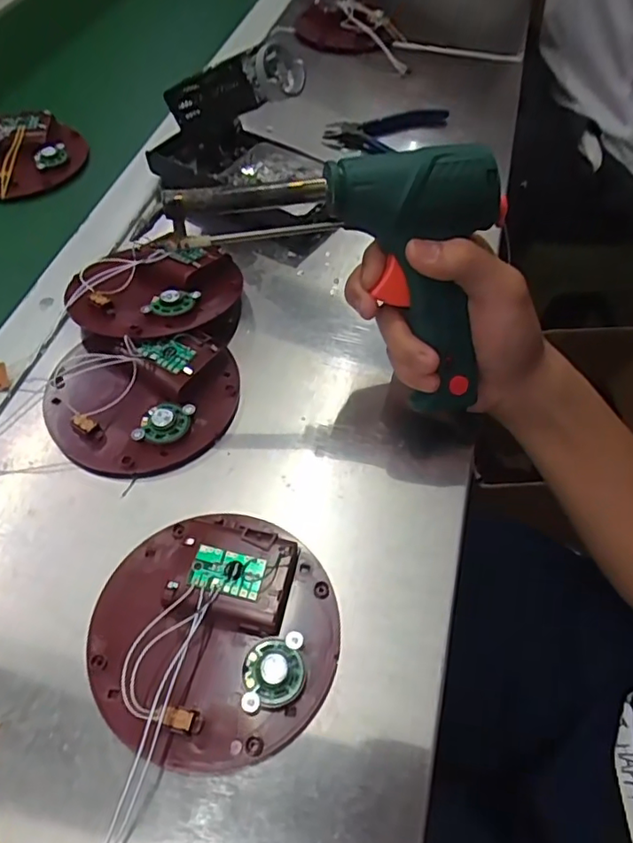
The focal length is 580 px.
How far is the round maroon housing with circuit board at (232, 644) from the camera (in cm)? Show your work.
Opposite edges: (212, 515), (212, 774)
True span: about 12.5 cm
Span in pixels = 774 - 515 = 259 px
Depth = focal length * true span / span in pixels = 580 * 12.5 / 259 = 28.0 cm
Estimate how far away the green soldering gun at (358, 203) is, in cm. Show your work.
Opposite edges: (163, 207), (506, 207)
True span: about 18.8 cm
Span in pixels = 506 - 163 = 343 px
Depth = focal length * true span / span in pixels = 580 * 18.8 / 343 = 31.8 cm
